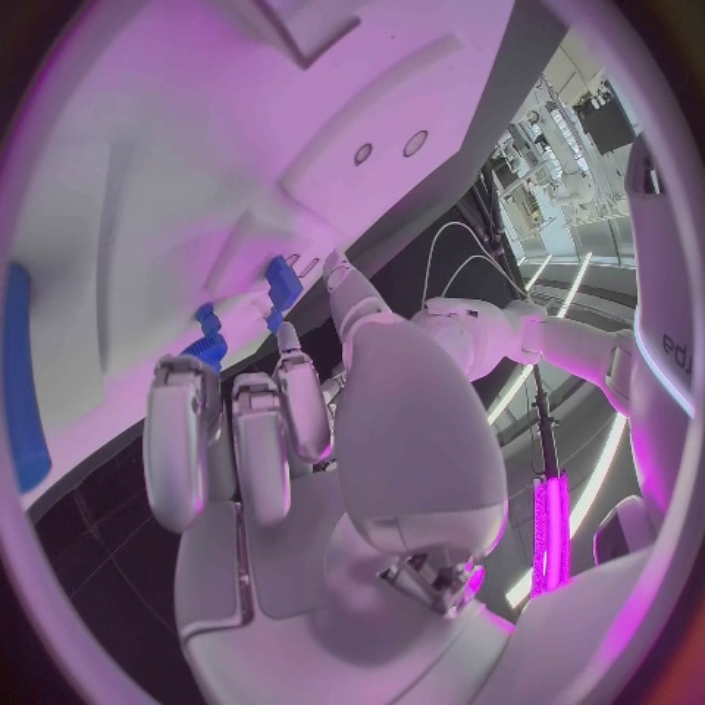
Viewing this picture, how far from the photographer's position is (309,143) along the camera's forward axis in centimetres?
6.9

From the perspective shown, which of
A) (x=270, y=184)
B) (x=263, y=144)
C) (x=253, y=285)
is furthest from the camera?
(x=253, y=285)

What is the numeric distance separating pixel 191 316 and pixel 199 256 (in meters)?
0.05

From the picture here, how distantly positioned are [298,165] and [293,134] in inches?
0.64

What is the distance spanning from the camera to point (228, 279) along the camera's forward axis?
0.11 m

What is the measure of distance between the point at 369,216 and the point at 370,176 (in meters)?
0.07

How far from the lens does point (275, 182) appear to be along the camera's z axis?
77mm

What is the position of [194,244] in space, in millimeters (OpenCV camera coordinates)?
(-68, -39, 70)

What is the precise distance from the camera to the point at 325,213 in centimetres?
12.5

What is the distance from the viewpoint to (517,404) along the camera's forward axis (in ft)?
7.77

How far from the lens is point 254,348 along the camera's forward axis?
0.972 ft

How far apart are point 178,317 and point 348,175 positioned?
12.6 centimetres

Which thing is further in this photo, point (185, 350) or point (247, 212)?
point (185, 350)

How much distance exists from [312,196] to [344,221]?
6.1cm

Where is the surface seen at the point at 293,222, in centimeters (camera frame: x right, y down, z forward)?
(-3.3, -6.5, 11.2)

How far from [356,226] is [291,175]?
11.6 cm

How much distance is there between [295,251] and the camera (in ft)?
0.47

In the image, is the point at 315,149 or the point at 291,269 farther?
the point at 291,269

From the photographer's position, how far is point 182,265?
0.237 feet

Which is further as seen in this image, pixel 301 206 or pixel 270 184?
pixel 301 206

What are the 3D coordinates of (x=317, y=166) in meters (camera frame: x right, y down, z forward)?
(-0.013, -0.073, 0.081)

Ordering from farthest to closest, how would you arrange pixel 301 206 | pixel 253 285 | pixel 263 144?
1. pixel 253 285
2. pixel 301 206
3. pixel 263 144

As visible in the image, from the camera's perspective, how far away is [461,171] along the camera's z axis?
0.23 meters
